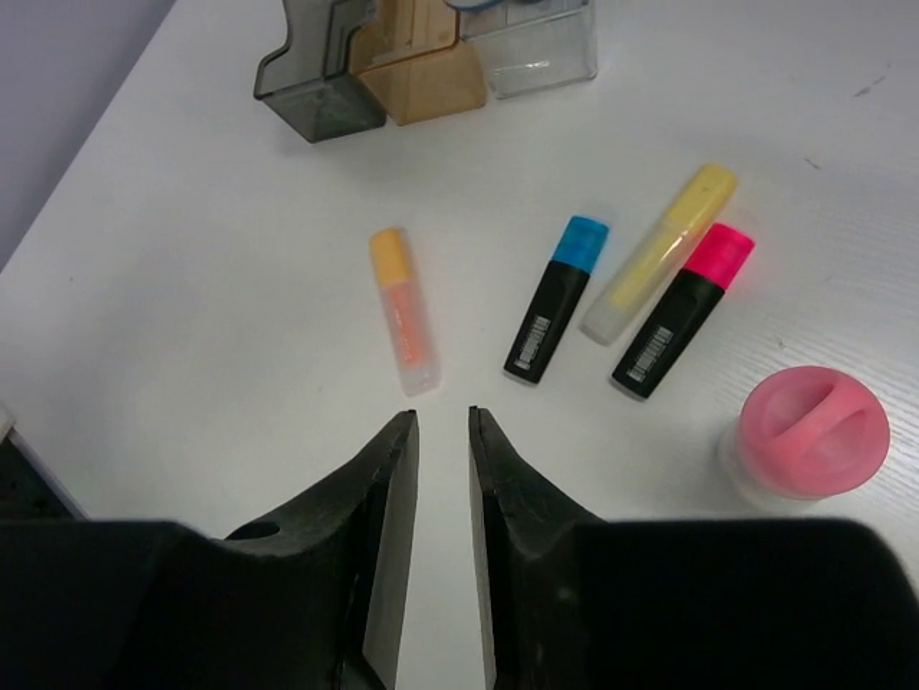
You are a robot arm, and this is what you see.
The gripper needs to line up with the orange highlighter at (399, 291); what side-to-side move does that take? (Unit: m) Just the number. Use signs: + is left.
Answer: 0.035
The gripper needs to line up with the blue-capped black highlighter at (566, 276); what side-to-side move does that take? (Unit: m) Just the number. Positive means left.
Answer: -0.068
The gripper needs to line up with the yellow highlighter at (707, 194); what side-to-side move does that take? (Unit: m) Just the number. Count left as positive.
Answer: -0.143
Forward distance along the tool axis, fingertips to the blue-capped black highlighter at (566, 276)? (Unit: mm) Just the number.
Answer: 168
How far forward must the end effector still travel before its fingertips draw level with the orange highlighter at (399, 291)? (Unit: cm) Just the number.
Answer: 19.1
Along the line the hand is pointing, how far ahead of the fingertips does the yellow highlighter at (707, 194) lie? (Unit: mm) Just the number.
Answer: 188
